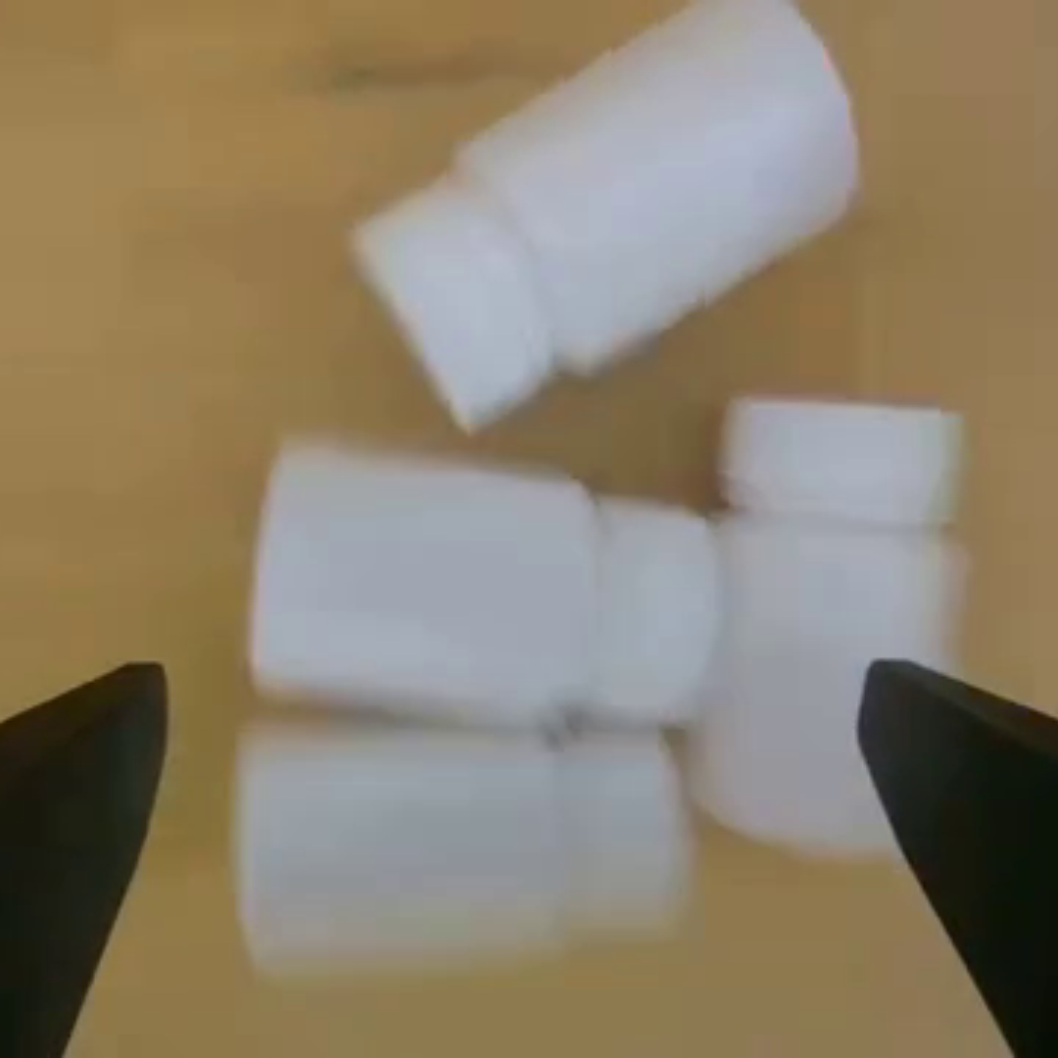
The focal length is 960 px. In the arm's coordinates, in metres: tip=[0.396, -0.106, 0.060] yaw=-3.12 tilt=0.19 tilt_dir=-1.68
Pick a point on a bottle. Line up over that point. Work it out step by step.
Bottle: at (674, 166)
Going straight down, the gripper lands at: (493, 619)
Error right in the picture ≈ 0.022 m
Error up in the picture ≈ 0.064 m
Picture right, in the arm's axes = (cos(yaw), sin(yaw)) = (cos(-3.12), sin(-3.12)) = (-1.000, -0.022)
Picture up, in the arm's axes = (-sin(yaw), cos(yaw)) = (0.022, -1.000)
Move = error right × picture right + error up × picture up = 0.022 × (-1.000, -0.022) + 0.064 × (0.022, -1.000) = (-0.021, -0.064) m
Target = tip + move = (0.396, -0.106) + (-0.021, -0.064) = (0.375, -0.170) m
Distance to move = √((-0.021)² + (-0.064)²) = 0.067 m
Lined up to begin with (within 0.02 m)? 0.067 ≥ 0.02, so no
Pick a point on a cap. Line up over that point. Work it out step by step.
Cap: at (824, 459)
Going straight down, the gripper lands at: (493, 619)
Error right in the picture ≈ 0.050 m
Error up in the picture ≈ 0.024 m
Picture right, in the arm's axes = (cos(yaw), sin(yaw)) = (cos(-3.12), sin(-3.12)) = (-1.000, -0.022)
Picture up, in the arm's axes = (-sin(yaw), cos(yaw)) = (0.022, -1.000)
Move = error right × picture right + error up × picture up = 0.050 × (-1.000, -0.022) + 0.024 × (0.022, -1.000) = (-0.049, -0.025) m
Target = tip + move = (0.396, -0.106) + (-0.049, -0.025) = (0.347, -0.131) m
Distance to move = √((-0.049)² + (-0.025)²) = 0.055 m
Lined up to begin with (within 0.02 m)? 0.055 ≥ 0.02, so no
